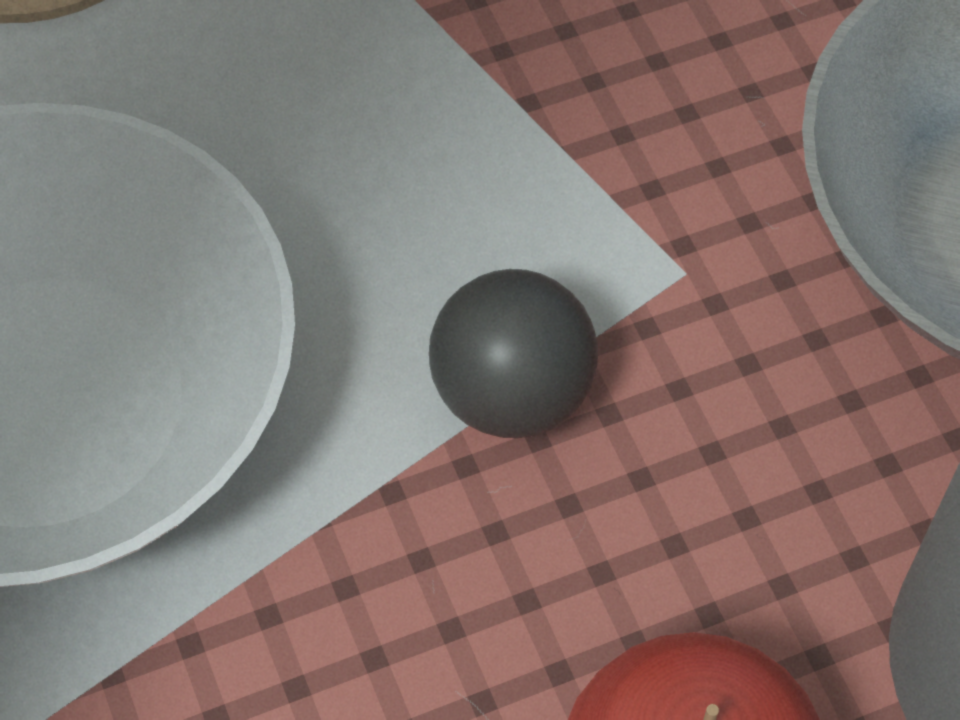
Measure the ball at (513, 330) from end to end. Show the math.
Physical size ≈ 4.2 cm
Endpoints: (513, 269), (513, 437)
Apparent size = 437 − 269 = 168 px
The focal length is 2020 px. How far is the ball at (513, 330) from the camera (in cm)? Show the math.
Depth = focal length × physical size / apparent size = 2020 × 4.2 / 168 = 50.5 cm
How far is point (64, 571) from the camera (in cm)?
46.0
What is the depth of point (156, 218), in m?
0.53
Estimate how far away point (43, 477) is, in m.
0.51
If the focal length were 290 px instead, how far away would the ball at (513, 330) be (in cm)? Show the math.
Depth = focal length × physical size / apparent size = 290 × 4.2 / 168 = 7.2 cm
